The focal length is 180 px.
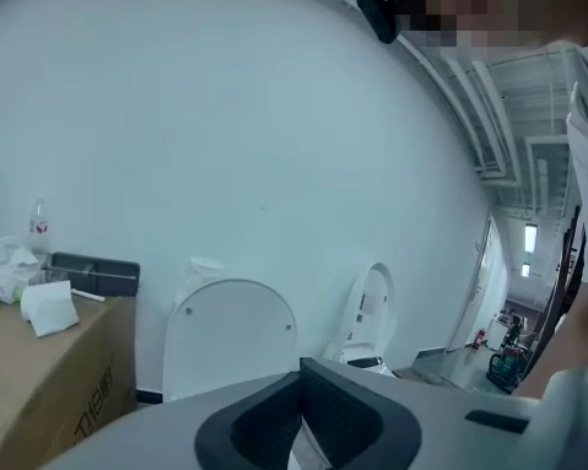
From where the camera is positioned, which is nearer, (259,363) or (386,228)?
(259,363)

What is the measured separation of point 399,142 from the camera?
1.055 m

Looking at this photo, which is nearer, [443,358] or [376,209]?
[376,209]

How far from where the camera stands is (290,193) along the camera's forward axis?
0.794m

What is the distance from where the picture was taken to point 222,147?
26.77 inches

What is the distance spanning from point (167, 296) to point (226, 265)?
0.875 ft

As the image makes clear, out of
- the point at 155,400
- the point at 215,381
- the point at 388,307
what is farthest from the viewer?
the point at 388,307

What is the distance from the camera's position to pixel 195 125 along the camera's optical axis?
24.95 inches

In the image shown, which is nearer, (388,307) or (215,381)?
(215,381)

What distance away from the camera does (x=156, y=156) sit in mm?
587

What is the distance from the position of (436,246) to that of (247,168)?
1.509 meters

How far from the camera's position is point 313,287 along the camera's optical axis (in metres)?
0.863

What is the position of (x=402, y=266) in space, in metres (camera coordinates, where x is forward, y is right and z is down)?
(1.123, 0.727, 0.198)

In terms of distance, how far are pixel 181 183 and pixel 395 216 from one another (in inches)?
44.31

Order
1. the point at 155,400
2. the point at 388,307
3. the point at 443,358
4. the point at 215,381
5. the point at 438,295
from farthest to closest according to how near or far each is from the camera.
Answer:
the point at 443,358 > the point at 438,295 > the point at 388,307 > the point at 155,400 > the point at 215,381

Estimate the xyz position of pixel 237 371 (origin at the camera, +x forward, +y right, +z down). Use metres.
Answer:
(0.431, -0.167, 0.384)

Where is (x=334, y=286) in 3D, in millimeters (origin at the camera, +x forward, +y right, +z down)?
(912, 209, 263)

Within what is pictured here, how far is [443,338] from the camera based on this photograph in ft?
5.371

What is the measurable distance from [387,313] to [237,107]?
4.301ft

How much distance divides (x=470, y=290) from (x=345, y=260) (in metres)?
2.384

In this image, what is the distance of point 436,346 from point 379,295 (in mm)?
1601

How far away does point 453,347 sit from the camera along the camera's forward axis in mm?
1854

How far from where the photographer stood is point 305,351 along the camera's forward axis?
0.866 meters
